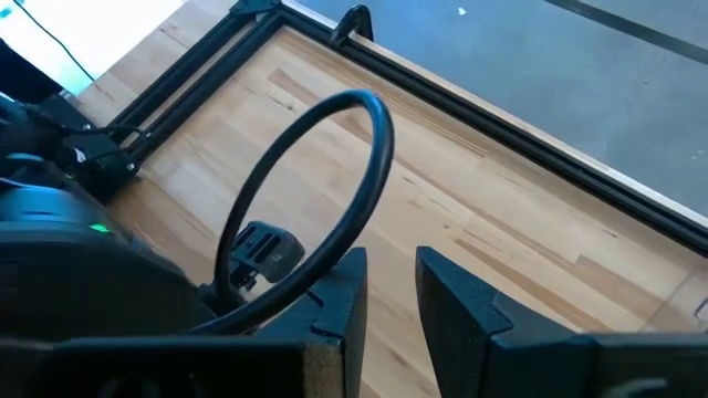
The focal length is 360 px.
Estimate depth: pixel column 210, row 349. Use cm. 3.4 centimetres
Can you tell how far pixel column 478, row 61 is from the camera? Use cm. 155.7 centimetres
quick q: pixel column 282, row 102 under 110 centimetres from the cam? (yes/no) yes
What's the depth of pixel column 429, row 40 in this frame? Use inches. 64.4 inches
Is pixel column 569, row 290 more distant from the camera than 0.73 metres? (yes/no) no
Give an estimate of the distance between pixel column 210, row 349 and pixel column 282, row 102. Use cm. 50.7 centimetres
